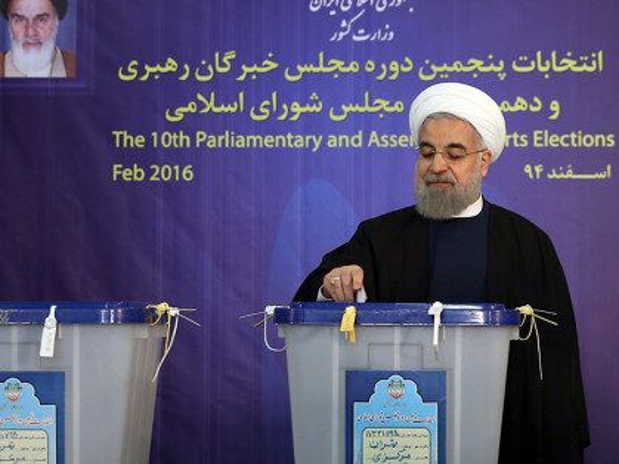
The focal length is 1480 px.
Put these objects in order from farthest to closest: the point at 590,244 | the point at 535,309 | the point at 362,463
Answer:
the point at 590,244
the point at 535,309
the point at 362,463

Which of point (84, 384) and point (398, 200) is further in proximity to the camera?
point (398, 200)

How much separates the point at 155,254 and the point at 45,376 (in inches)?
61.1

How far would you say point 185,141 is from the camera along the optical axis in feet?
15.9

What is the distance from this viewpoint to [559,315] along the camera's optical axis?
3.90 metres

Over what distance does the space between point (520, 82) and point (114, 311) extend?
6.42ft

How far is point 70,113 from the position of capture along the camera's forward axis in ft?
16.0

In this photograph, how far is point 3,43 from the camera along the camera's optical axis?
193 inches

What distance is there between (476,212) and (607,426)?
1.04 meters

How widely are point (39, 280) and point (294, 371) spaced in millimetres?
1787

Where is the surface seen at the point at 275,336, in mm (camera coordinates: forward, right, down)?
(4805, -110, 338)

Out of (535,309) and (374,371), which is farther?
(535,309)

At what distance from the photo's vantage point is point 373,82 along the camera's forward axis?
4.80 metres

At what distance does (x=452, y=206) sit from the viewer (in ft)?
13.0

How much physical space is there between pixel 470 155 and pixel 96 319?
1206 mm

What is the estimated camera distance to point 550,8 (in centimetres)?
476

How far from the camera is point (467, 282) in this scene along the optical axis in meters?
3.95

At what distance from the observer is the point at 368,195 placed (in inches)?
189

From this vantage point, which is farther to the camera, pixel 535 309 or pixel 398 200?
pixel 398 200

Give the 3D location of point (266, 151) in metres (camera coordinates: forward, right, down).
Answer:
(4.83, -0.14, -0.26)

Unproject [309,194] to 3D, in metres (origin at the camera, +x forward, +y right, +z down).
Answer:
(4.81, 0.00, -0.12)

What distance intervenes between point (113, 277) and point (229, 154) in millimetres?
551

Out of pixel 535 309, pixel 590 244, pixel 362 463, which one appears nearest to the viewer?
pixel 362 463
